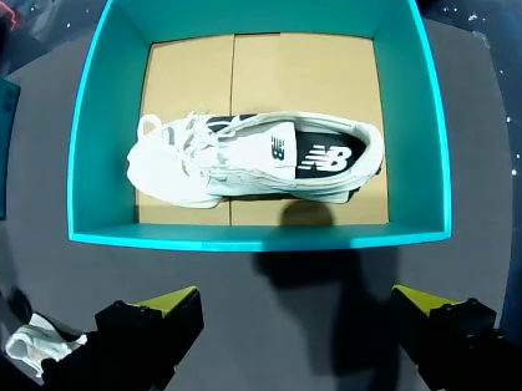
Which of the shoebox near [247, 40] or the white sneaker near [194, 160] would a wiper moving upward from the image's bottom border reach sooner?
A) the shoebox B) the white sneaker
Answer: B
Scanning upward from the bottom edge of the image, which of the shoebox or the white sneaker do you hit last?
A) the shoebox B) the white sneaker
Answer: A
